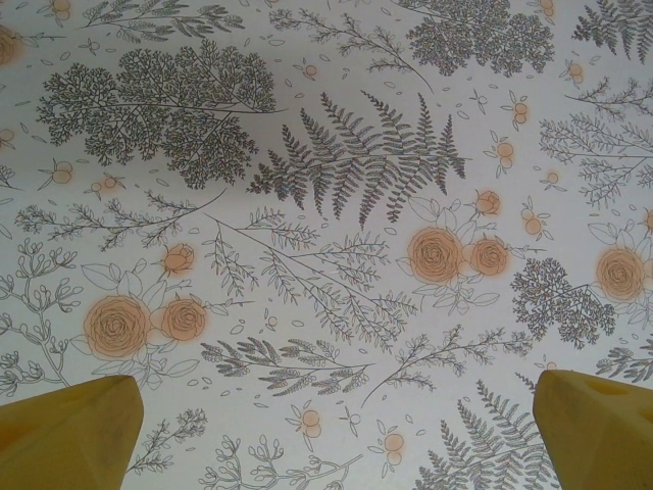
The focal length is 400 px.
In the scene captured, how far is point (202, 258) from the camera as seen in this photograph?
0.263 m

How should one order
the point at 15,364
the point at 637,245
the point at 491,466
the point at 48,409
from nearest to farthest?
1. the point at 48,409
2. the point at 15,364
3. the point at 491,466
4. the point at 637,245

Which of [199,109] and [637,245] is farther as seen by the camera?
[637,245]

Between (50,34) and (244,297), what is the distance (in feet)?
0.732

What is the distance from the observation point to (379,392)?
0.873 feet

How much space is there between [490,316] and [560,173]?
12.6 cm

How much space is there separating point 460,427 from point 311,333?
121mm

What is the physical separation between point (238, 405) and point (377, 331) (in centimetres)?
10.3

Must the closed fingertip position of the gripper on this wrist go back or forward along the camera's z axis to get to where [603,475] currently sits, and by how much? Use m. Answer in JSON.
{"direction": "back", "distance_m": 0.022}

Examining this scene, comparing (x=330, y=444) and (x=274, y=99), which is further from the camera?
(x=274, y=99)

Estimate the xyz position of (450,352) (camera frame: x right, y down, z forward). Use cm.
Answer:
(8.4, 7.4, 27.5)

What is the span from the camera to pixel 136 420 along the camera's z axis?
93mm

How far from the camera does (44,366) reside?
243 millimetres

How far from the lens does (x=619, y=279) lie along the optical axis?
11.75 inches

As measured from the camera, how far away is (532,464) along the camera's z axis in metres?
0.272

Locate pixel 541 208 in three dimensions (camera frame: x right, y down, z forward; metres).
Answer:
(0.159, -0.028, 0.298)

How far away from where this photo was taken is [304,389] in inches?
10.25

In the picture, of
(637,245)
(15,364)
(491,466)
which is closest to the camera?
(15,364)

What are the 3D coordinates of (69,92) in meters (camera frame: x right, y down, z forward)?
(-0.176, -0.103, 0.265)

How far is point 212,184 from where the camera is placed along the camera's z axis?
270 millimetres

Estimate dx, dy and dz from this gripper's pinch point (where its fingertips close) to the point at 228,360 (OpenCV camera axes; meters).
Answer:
(-0.068, 0.040, 0.163)

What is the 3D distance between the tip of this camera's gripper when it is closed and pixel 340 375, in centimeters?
17.8

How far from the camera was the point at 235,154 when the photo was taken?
0.900 feet

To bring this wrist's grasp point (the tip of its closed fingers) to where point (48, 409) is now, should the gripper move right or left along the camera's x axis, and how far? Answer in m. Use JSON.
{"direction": "left", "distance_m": 0.054}

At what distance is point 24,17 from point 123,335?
225 mm

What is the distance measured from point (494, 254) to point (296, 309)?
148mm
